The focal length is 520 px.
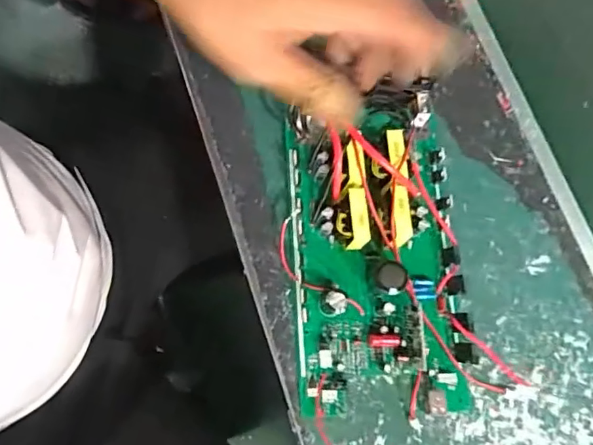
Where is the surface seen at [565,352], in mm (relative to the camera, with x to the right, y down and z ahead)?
(211, 103, 431)

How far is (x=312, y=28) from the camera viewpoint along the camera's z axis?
0.897 feet

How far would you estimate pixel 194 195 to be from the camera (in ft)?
2.022

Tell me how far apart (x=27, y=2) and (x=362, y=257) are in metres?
1.217

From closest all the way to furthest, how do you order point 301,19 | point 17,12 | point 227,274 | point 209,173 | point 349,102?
point 301,19
point 349,102
point 209,173
point 227,274
point 17,12

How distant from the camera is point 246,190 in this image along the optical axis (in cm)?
43.7

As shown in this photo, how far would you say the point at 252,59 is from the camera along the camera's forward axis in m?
0.280

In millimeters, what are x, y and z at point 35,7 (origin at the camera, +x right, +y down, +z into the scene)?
(-643, -531, 1222)

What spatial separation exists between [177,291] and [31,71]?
634 mm

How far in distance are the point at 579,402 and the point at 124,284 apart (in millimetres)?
460

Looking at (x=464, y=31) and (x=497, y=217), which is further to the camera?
(x=464, y=31)

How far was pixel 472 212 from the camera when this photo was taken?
1.488 feet

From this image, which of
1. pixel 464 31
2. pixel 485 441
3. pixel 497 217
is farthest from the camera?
pixel 464 31

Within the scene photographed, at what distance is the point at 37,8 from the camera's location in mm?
1221

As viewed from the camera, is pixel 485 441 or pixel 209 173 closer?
pixel 485 441

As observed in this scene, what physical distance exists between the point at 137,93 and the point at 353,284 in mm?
940

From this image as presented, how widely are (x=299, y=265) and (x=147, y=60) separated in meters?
0.939

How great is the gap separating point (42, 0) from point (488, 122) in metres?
1.192

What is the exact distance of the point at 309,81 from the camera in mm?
288

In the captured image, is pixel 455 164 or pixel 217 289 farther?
pixel 217 289

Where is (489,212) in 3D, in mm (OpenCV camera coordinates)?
(162, -9, 455)

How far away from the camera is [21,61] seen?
117.3cm

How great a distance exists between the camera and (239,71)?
28.7 centimetres
